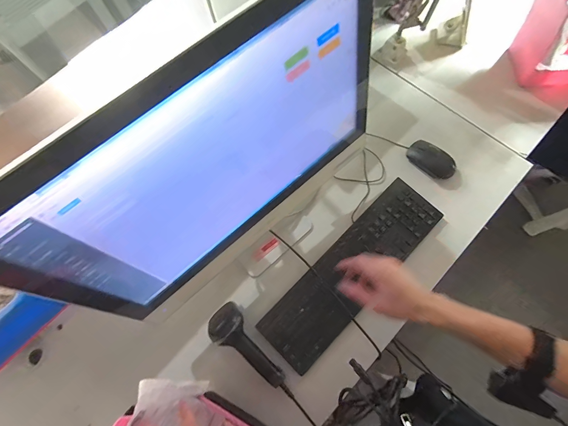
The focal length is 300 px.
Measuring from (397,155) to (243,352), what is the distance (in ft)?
1.792

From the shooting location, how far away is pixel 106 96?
1727mm

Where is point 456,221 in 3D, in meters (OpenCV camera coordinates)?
(0.377, 0.018, 0.663)

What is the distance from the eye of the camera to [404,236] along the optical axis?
0.643 metres

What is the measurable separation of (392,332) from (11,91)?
273.4cm

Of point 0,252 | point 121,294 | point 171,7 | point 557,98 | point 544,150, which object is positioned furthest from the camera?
point 171,7

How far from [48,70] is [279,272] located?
2074 millimetres

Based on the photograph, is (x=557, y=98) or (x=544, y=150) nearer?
(x=557, y=98)

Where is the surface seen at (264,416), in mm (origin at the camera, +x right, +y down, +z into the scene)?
(-36, 372, 554)

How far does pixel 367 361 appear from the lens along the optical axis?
22.52 inches

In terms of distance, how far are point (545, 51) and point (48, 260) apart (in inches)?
39.23

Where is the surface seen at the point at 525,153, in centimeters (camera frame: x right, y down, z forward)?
(56.9, -14.0, 71.3)

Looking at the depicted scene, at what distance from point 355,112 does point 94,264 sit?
46.5cm

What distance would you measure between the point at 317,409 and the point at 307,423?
29mm

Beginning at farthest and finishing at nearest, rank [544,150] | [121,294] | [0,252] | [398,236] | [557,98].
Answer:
1. [544,150]
2. [557,98]
3. [398,236]
4. [121,294]
5. [0,252]

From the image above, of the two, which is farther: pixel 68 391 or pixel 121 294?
pixel 68 391

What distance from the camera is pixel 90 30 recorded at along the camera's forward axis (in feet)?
5.980

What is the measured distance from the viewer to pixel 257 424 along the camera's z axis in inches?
21.74

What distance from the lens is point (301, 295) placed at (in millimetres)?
606

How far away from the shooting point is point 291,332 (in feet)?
1.943

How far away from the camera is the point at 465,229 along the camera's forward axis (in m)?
0.658

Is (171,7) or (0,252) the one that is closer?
(0,252)

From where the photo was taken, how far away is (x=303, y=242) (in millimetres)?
650
